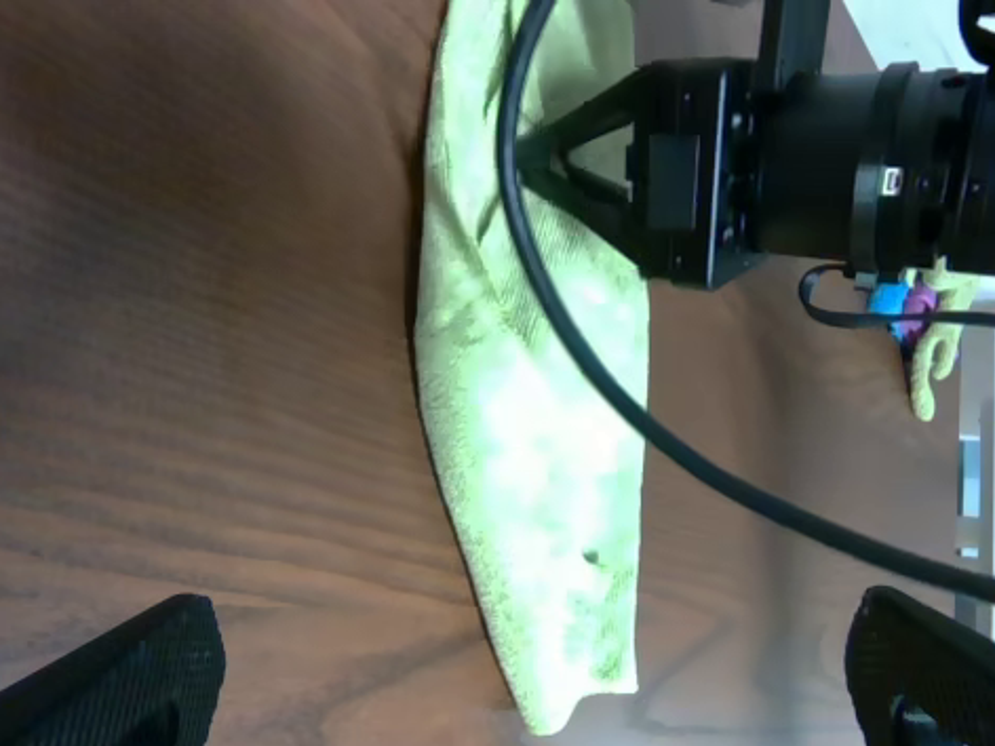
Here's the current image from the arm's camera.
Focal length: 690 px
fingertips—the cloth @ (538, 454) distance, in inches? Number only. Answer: 6.8
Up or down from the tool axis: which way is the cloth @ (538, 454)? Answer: down
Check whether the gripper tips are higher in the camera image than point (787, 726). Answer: yes
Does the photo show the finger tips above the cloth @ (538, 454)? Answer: no
